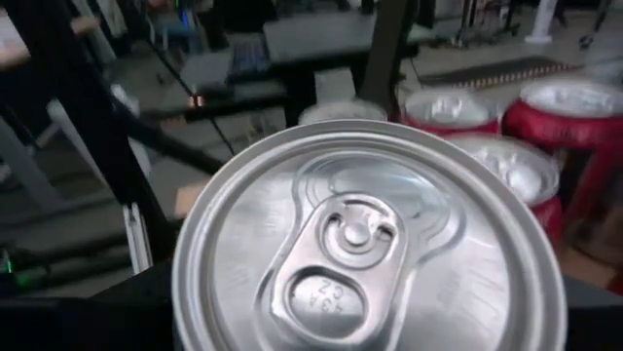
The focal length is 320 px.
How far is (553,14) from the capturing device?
12.169 feet

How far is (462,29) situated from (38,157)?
491.7 centimetres

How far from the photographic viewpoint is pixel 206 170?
0.42 m

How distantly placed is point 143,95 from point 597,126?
383.6 centimetres

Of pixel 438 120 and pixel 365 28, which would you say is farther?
pixel 365 28

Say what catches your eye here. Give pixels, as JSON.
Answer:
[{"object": "can lid", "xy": [362, 254]}]

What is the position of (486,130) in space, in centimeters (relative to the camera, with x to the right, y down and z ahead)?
(9.8, -2.6, 17.5)

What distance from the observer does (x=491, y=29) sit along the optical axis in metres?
4.09

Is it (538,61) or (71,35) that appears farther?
(538,61)

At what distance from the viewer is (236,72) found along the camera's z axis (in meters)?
0.92

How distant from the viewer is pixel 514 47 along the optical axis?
3563 millimetres

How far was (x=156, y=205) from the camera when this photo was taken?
17.26 inches

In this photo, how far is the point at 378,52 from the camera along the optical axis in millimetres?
465

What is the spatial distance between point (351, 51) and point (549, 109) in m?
0.70

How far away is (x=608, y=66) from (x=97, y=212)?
14.082 ft

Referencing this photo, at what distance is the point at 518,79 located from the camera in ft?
9.39

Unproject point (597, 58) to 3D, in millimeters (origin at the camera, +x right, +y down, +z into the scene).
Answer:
(2766, -1142, 3004)

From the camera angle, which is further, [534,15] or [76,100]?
[534,15]
